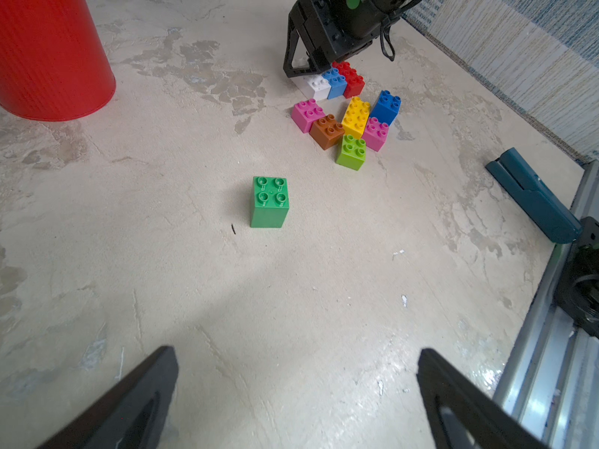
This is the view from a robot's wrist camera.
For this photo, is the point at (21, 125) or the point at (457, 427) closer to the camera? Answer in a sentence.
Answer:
Of the point at (21, 125) and the point at (457, 427), nearest the camera position is the point at (457, 427).
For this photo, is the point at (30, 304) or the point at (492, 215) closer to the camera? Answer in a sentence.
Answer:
Of the point at (30, 304) and the point at (492, 215), nearest the camera position is the point at (30, 304).
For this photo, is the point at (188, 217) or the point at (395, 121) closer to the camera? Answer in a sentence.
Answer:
Of the point at (188, 217) and the point at (395, 121), nearest the camera position is the point at (188, 217).
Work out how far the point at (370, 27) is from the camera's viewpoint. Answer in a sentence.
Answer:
From the lens, the point at (370, 27) is about 26.1 centimetres away.
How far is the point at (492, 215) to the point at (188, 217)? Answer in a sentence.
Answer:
Taking depth into account, the point at (492, 215) and the point at (188, 217) are 39.6 centimetres apart.
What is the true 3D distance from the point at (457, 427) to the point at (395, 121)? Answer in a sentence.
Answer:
The 3D distance between the point at (457, 427) and the point at (395, 121) comes to 39.1 centimetres.
